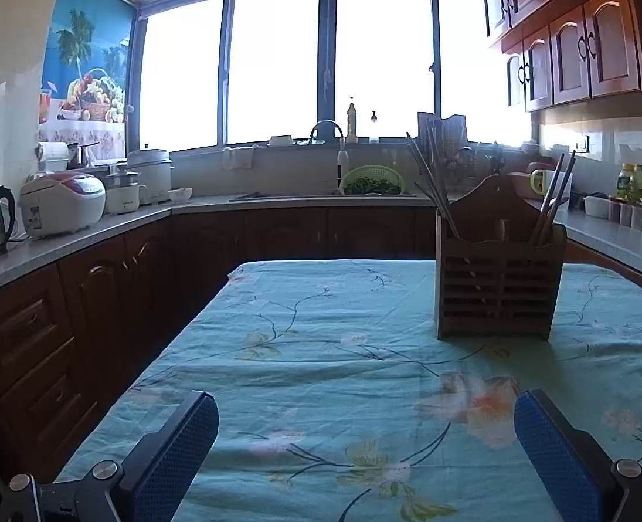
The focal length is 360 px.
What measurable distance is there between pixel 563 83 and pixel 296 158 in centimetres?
154.1

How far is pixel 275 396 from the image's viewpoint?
0.328 m

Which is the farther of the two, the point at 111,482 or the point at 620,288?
the point at 620,288

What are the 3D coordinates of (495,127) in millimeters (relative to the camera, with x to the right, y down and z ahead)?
(1142, -921, 2163)

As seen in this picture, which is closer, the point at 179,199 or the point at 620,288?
the point at 620,288

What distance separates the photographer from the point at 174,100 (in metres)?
2.204

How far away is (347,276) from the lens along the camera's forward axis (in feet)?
2.166

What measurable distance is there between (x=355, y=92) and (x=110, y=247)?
68.94 inches

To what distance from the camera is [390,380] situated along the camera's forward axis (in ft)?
1.127

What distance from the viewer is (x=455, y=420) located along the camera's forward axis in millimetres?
279

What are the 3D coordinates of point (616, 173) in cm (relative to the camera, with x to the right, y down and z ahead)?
(133.5, -43.4, 125.2)

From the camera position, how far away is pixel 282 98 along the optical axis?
87.63 inches

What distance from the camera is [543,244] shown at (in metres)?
0.389

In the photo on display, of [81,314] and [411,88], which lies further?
[411,88]

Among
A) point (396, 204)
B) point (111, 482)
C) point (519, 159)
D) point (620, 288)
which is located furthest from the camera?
point (519, 159)

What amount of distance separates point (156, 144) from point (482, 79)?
2.250m

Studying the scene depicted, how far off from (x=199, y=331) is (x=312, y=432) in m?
0.247

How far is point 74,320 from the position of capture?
0.880 meters

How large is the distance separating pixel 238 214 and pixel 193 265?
32.9cm

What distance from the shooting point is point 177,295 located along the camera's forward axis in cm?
165.3

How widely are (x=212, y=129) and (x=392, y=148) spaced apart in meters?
1.179

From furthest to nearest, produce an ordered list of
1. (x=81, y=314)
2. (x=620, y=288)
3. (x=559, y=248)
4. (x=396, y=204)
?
1. (x=396, y=204)
2. (x=81, y=314)
3. (x=620, y=288)
4. (x=559, y=248)

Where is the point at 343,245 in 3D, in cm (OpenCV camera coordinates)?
(9.7, -6.8, 161.1)
